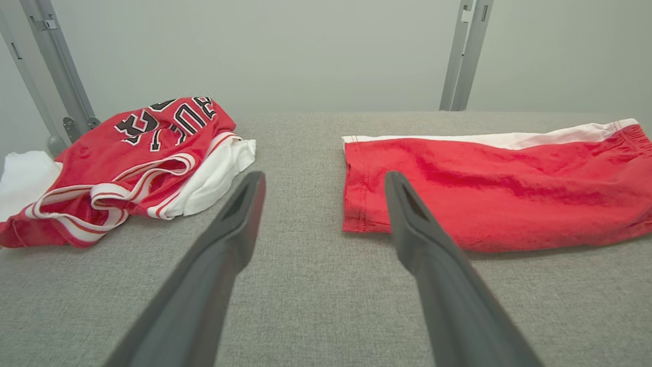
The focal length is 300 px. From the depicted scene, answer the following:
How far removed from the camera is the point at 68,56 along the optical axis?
0.692 meters

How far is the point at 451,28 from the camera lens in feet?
2.297

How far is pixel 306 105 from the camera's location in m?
0.799

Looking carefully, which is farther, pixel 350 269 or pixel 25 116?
pixel 25 116

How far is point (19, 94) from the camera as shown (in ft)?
1.897

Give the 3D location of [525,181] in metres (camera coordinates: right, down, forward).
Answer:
(0.171, -0.002, 0.260)

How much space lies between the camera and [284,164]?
0.343 meters

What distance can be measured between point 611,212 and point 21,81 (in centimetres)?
97.6

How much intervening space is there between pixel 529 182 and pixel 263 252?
0.761 feet

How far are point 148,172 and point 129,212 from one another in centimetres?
4.0

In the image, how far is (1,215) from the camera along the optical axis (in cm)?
24.2

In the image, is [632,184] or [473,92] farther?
[473,92]

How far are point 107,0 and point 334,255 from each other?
0.799 metres

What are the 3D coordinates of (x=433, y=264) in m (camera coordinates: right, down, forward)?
(0.026, 0.019, 0.074)

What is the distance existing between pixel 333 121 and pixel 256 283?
0.292m

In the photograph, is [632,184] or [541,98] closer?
[632,184]

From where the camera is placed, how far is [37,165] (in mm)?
291

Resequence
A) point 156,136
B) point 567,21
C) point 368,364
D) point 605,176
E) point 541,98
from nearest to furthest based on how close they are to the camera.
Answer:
point 368,364 < point 605,176 < point 156,136 < point 567,21 < point 541,98

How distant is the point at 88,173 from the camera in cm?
30.9

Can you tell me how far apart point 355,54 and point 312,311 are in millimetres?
666

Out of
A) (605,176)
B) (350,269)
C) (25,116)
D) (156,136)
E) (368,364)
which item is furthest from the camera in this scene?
(25,116)

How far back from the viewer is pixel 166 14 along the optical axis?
655 mm

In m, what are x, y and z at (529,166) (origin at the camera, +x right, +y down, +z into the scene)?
(0.202, -0.017, 0.300)
